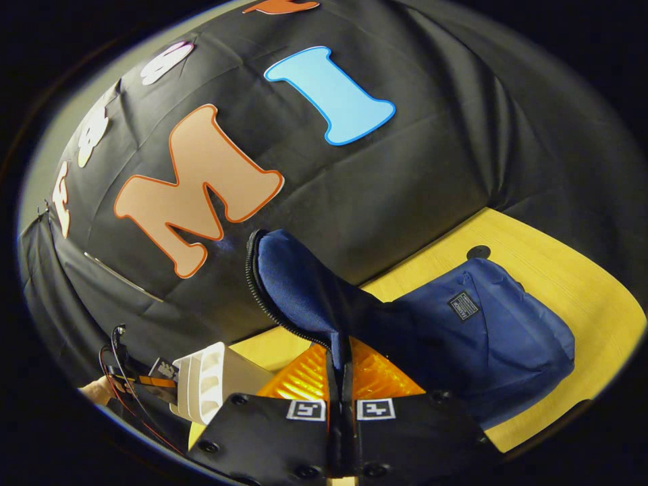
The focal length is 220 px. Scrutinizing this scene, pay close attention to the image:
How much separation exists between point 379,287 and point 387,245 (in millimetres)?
101

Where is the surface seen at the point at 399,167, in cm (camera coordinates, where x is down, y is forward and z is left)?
(-15.8, 35.6, -13.5)

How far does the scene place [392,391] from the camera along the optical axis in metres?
0.073

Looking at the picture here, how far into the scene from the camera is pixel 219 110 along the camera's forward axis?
295mm

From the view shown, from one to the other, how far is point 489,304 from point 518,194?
1.270 feet

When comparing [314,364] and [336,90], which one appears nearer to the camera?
[314,364]

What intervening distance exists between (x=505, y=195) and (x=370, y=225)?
0.362 metres

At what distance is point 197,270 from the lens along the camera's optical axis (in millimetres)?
414

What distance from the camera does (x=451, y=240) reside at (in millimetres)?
402

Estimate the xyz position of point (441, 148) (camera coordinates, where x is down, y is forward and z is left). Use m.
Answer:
(-0.211, 0.337, -0.224)

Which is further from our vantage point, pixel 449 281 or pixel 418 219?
pixel 418 219

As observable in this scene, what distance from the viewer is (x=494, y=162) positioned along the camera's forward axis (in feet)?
1.116

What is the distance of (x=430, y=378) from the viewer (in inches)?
7.17

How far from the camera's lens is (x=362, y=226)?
40.5 cm

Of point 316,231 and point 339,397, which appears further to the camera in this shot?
point 316,231

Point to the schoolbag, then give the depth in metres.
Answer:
(449, 337), 0.218 metres

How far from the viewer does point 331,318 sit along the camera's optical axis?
0.118 m

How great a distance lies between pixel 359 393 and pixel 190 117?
505mm
